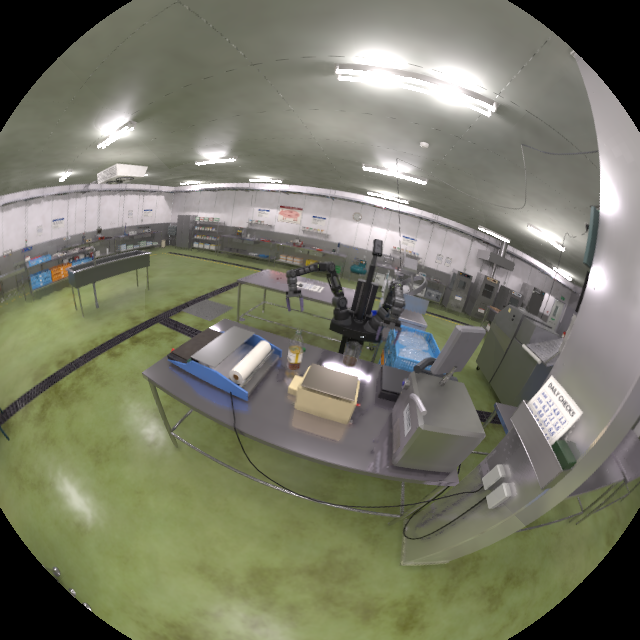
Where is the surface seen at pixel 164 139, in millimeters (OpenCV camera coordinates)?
(-2652, -3078, 2244)

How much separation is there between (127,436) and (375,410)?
2.000 meters

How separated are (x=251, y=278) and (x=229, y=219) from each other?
6.695 m

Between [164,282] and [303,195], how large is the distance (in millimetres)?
5408

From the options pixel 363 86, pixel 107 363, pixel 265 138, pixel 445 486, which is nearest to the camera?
pixel 445 486

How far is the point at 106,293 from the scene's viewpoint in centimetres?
332.9

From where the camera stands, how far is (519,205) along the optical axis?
2289 mm

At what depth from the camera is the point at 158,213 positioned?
25.510 feet

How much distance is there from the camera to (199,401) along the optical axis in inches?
37.88

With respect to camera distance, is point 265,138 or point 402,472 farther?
point 265,138

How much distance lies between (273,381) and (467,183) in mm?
3934

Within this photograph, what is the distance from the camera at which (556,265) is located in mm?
4342

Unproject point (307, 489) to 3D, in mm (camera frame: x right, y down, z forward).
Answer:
(-92, 1248, 1315)

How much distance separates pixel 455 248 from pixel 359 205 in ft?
11.897

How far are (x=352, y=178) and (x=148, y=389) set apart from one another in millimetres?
5713

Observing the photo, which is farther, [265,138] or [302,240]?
[302,240]

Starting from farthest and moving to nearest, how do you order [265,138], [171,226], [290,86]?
[171,226] > [265,138] > [290,86]

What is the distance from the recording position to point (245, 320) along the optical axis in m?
3.579

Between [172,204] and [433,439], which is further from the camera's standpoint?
[172,204]

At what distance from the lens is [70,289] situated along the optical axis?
119.32 inches

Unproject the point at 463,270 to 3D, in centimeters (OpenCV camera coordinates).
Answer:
(504.5, -174.0, 660.9)

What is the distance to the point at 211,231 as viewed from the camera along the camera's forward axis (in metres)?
8.403

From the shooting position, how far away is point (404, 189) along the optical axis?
444.0 centimetres
